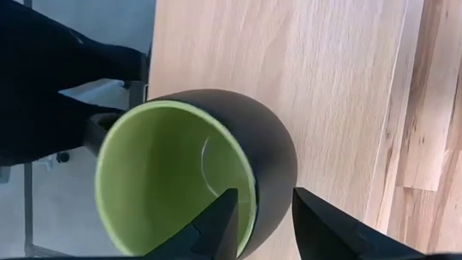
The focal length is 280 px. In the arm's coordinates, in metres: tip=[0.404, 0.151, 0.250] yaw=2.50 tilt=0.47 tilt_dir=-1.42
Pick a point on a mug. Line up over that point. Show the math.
Mug: at (171, 170)
Where the gripper would land: (305, 171)
Offset right in the picture: about -0.069 m
Offset up in the picture: about 0.006 m
Picture right, in the arm's axes = (cos(yaw), sin(yaw)) = (cos(2.50), sin(2.50)) = (-0.801, 0.598)
Picture up, in the arm's axes = (-sin(yaw), cos(yaw)) = (-0.598, -0.801)
Move = offset right * picture right + offset up * picture up = -0.069 * (-0.801, 0.598) + 0.006 * (-0.598, -0.801) = (0.052, -0.046) m
New position = tip + move = (0.404, 0.151) + (0.052, -0.046) = (0.456, 0.105) m
Distance to move = sqrt(0.052^2 + (-0.046)^2) = 0.069 m
Lined up to begin with (within 0.02 m)? 0.069 >= 0.02, so no
